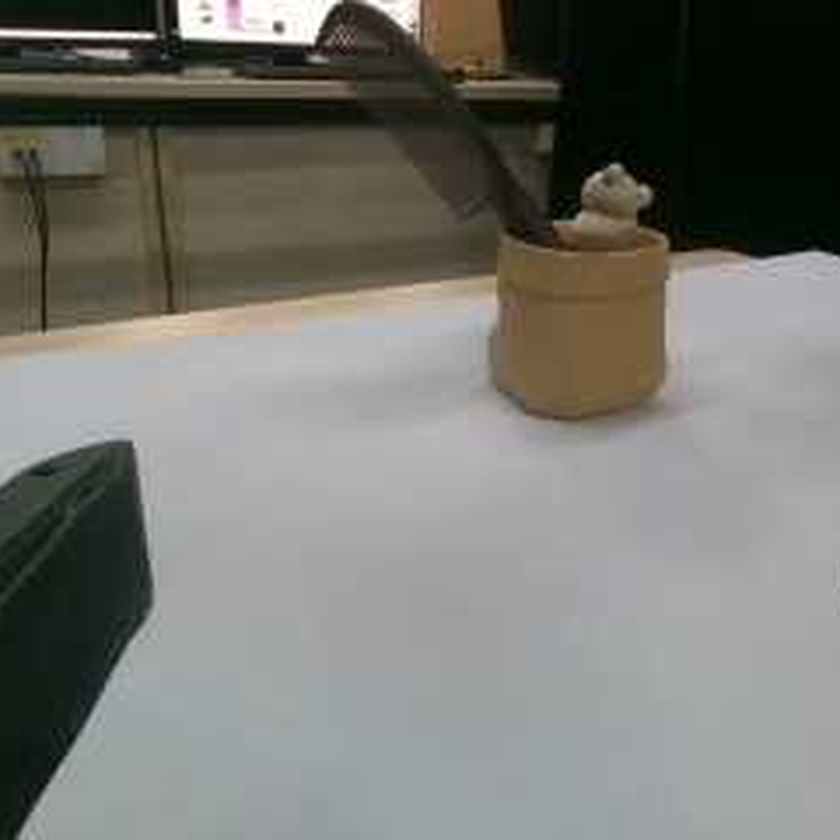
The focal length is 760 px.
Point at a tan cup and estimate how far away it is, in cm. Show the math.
Position in the image: (579, 358)
Edge pixels: (498, 323), (663, 323)
Size in pixels = 663 - 498 = 165 px
True size ≈ 7.4 cm
Depth = focal length * true size / size in pixels = 760 * 7.4 / 165 = 34.1 cm
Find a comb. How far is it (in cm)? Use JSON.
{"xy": [372, 54], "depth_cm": 31.9}
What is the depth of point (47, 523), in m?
0.071
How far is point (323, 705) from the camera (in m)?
0.196
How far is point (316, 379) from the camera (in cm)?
37.5
